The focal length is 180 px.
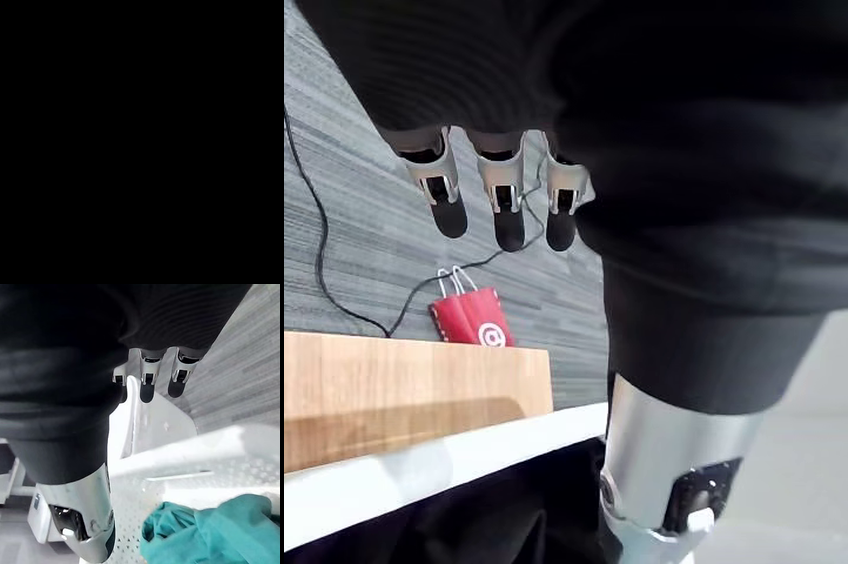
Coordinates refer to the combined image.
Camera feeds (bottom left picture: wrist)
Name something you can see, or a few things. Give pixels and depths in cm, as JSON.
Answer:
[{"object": "teal garment", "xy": [220, 530], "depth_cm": 17.0}]

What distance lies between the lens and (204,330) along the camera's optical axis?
0.247ft

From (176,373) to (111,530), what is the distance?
12.9 centimetres

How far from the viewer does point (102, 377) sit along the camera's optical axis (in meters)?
0.05

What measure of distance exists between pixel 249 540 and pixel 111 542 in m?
0.12

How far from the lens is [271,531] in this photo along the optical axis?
0.474 ft

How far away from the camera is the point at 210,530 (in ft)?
0.59

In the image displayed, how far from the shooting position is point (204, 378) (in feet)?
2.86

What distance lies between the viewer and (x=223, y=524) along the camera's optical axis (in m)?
0.17

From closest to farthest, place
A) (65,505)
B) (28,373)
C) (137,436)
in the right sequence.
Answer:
(28,373) → (65,505) → (137,436)

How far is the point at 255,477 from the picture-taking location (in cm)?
20.3

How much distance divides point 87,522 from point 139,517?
301 mm

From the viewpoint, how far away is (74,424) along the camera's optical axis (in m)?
0.05

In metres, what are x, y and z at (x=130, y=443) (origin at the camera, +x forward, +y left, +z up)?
(0.559, 0.033, -0.062)

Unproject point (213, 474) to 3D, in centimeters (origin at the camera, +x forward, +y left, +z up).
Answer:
(22.6, -9.2, -6.4)

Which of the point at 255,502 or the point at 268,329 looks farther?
the point at 268,329

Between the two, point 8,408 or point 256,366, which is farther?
point 256,366

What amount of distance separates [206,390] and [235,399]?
15.7cm
